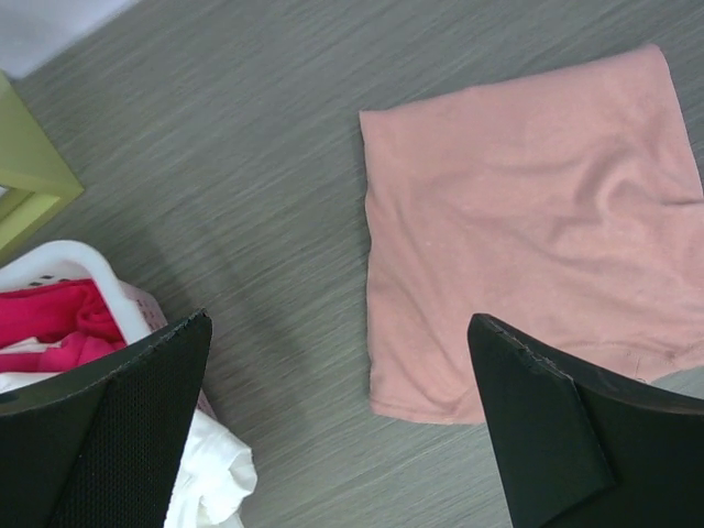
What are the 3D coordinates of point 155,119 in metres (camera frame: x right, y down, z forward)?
(-0.179, -0.134, 0.389)

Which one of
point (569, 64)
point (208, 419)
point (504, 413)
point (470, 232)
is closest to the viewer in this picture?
point (504, 413)

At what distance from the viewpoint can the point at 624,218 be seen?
31.3 cm

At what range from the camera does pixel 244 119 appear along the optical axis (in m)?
0.379

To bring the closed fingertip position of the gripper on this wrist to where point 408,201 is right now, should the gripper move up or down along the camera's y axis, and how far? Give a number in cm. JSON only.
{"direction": "up", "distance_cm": 6.9}

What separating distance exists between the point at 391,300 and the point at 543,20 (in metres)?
0.261

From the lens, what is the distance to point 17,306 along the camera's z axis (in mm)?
290

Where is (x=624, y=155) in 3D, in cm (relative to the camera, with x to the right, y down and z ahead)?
(20.2, -8.3, 31.9)

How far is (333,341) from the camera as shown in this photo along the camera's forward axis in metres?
0.368

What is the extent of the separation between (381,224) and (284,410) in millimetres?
180

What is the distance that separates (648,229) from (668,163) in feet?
0.165

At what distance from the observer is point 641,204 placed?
0.311 m

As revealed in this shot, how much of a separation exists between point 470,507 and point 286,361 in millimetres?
195

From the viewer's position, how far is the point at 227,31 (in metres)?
0.382

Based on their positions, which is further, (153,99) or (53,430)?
(153,99)

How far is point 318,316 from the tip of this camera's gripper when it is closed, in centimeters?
22.4

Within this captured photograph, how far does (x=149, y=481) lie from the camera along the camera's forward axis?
0.102 m

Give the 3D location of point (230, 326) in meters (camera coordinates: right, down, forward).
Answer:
(-0.108, 0.052, 0.379)

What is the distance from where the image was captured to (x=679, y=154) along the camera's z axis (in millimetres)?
311

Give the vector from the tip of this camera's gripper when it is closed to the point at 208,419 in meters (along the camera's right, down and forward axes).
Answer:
(-0.088, 0.079, 0.122)

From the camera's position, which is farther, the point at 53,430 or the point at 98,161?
the point at 98,161

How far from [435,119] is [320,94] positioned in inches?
4.11

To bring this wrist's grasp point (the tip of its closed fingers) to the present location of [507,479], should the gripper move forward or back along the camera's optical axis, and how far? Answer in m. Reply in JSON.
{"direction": "back", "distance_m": 0.033}

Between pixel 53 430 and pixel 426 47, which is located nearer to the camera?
pixel 53 430

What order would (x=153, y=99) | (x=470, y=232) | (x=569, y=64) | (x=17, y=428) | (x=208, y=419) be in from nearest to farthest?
(x=17, y=428) → (x=208, y=419) → (x=470, y=232) → (x=569, y=64) → (x=153, y=99)

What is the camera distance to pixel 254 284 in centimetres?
37.7

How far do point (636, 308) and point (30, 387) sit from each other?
1.187 ft
